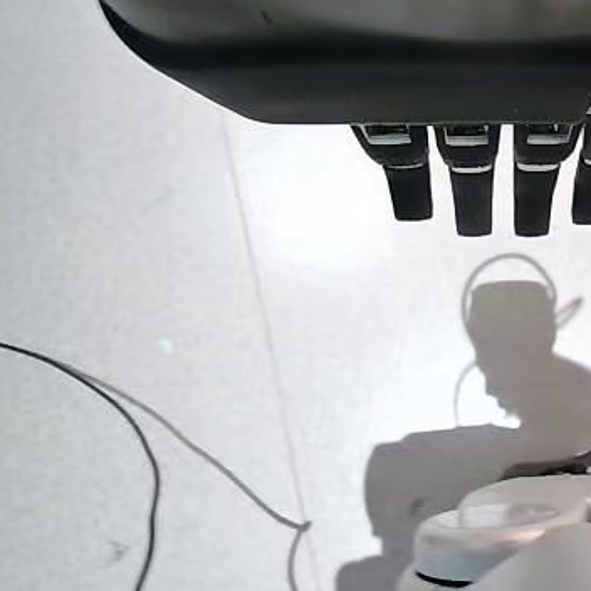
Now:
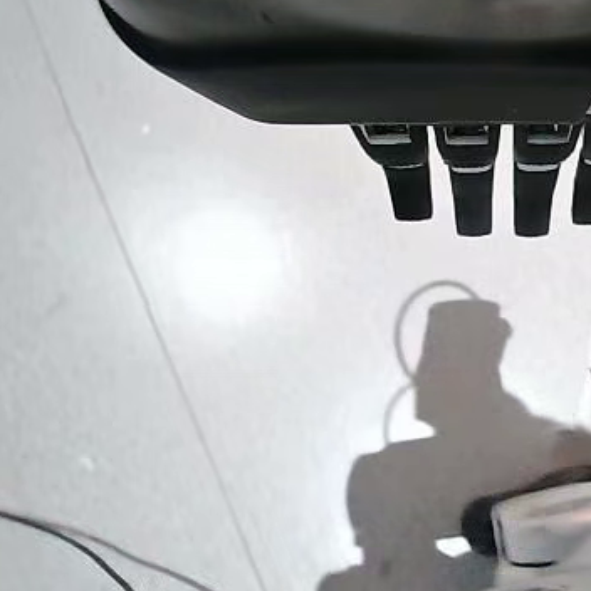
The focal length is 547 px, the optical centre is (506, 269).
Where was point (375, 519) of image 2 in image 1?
[415, 458]
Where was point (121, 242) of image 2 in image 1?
[229, 148]
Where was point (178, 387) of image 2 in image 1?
[256, 292]
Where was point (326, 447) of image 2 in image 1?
[380, 378]
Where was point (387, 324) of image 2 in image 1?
[458, 278]
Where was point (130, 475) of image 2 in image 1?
[200, 365]
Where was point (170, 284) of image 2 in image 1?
[265, 194]
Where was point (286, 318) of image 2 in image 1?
[365, 246]
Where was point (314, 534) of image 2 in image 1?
[355, 459]
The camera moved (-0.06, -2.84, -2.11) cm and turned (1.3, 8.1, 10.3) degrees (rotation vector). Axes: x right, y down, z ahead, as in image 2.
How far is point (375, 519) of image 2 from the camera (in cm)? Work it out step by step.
Match in image 1: (415, 458)
Lens distortion: small
Corrected for the turn = (415, 458) rotated by (-1.3, -8.1, -10.3) degrees = (371, 499)
Disparity in y = 499 - 519 = -20 px
Pixels from centre = 499 - 269 = 230 px
Depth = (focal length * move down - pixels from centre * move ahead) / disparity = (547 * (-2.84) - 230 * (-2.11)) / (-20) = (-1553.48 - (-485.3)) / (-20) = -1068.18 / (-20) = 53.4 cm
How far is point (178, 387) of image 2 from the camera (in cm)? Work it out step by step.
Match in image 1: (256, 292)
Lens distortion: small
Corrected for the turn = (256, 292) rotated by (-1.3, -8.1, -10.3) degrees = (165, 362)
Disparity in y = 362 - 387 = -25 px
Pixels from centre = 362 - 269 = 93 px
Depth = (focal length * move down - pixels from centre * move ahead) / disparity = (547 * (-2.84) - 93 * (-2.11)) / (-25) = (-1553.48 - (-196.23)) / (-25) = -1357.25 / (-25) = 54.3 cm
